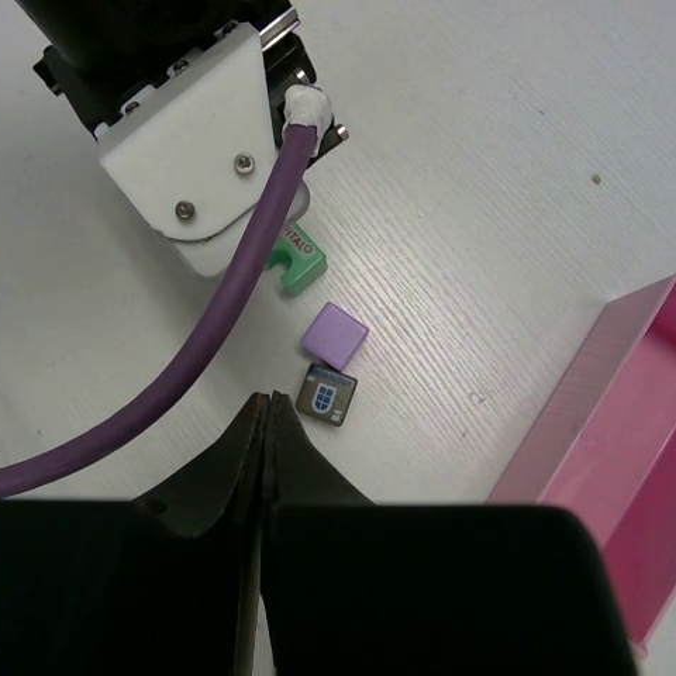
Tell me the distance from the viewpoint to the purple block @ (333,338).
319 mm
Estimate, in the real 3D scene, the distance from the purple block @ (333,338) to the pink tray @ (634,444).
189 mm
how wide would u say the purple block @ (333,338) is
30 mm
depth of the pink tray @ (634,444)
323 mm
